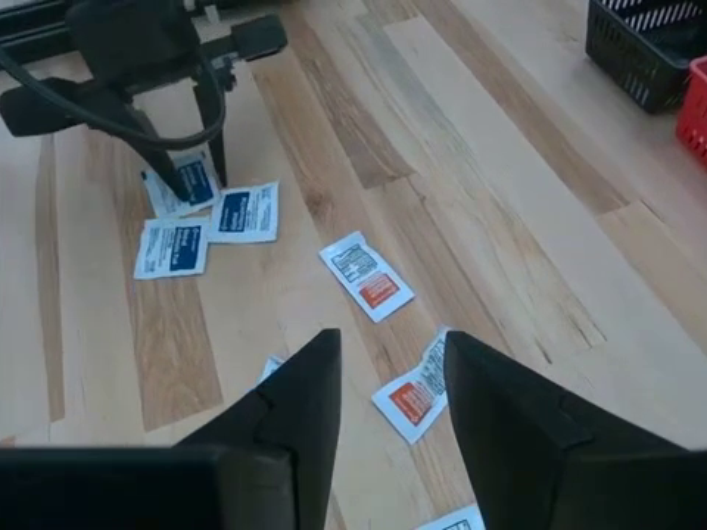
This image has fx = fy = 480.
The approach-axis offset between the TCP and the black bin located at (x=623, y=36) is 291 mm.
The forward offset of the red-printed packet located at (x=374, y=286) from the gripper's fingertips along the tool axis is 183 mm.
From the hand camera's perspective, the black bin is offset from the gripper centerline by 91 mm up.
